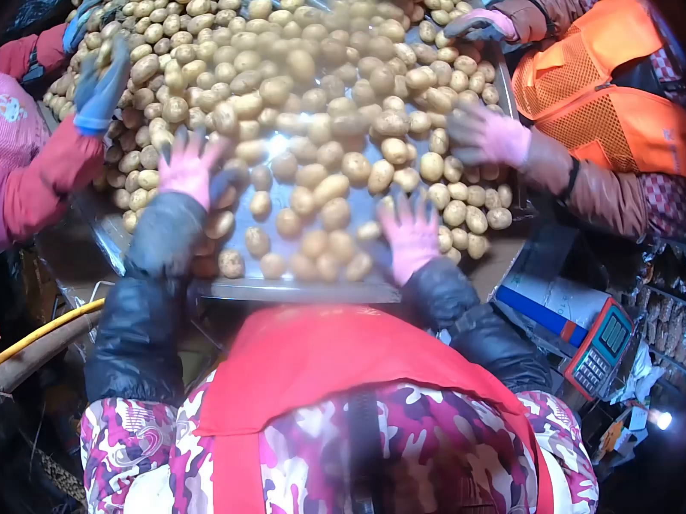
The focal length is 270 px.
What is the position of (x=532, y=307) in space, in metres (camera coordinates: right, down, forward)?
(0.700, 0.188, 0.777)

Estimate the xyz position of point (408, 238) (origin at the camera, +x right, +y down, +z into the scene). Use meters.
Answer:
(0.108, -0.031, 0.427)

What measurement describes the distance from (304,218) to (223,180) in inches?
5.92

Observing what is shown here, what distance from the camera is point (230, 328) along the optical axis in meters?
0.649

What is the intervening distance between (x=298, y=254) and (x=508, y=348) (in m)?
0.363

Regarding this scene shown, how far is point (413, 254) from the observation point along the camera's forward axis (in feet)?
1.374

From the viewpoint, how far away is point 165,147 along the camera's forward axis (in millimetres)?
320

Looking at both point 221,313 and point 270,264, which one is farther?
point 221,313

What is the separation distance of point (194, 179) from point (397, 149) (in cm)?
32.5

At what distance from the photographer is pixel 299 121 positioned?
15.58 inches

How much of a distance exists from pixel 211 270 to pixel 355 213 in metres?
0.286

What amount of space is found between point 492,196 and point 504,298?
1.987 feet

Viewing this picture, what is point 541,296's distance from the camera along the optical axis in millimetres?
789

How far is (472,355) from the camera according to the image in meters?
0.315

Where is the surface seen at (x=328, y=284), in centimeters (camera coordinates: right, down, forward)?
(-2.6, 4.9, 46.5)

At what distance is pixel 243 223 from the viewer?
45.4 cm

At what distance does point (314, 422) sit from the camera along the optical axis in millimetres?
133

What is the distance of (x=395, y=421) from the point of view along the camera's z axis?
130mm

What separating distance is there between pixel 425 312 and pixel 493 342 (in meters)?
0.115
